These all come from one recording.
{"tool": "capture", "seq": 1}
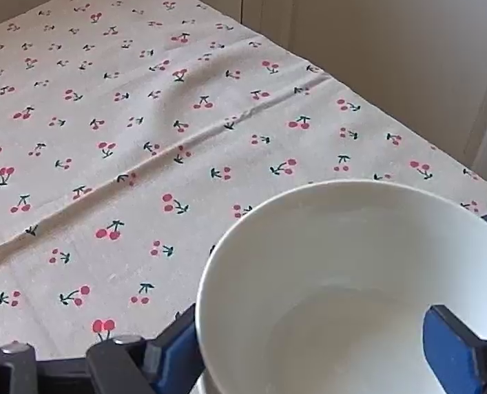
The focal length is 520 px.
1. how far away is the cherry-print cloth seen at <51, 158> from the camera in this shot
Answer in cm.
34.0 cm
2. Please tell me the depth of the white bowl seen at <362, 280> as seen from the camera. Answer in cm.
18.9 cm
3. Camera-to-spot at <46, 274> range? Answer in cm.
27.5 cm
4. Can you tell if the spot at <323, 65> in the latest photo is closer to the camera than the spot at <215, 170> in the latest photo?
nope
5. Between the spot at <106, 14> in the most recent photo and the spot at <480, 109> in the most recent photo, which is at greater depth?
the spot at <480, 109> in the most recent photo
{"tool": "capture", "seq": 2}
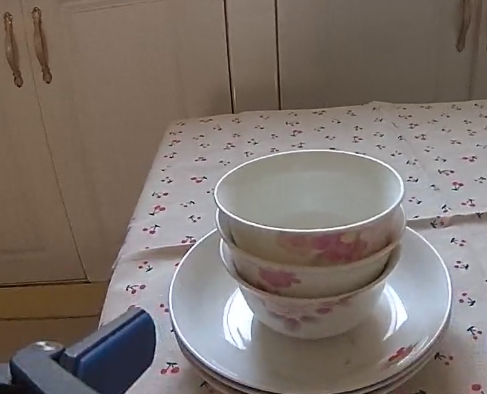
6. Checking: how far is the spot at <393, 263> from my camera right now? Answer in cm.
28.0 cm
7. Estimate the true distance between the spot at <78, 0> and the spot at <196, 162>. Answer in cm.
45.6 cm
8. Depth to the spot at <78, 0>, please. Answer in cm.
82.4 cm
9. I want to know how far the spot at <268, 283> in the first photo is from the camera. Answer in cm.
17.0 cm
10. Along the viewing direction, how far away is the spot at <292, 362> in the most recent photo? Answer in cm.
30.1 cm
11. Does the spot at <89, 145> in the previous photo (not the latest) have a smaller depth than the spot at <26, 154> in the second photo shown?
yep
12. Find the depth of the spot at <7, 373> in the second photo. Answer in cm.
9.0 cm
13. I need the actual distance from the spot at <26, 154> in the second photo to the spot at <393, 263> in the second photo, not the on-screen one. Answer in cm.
87.5 cm
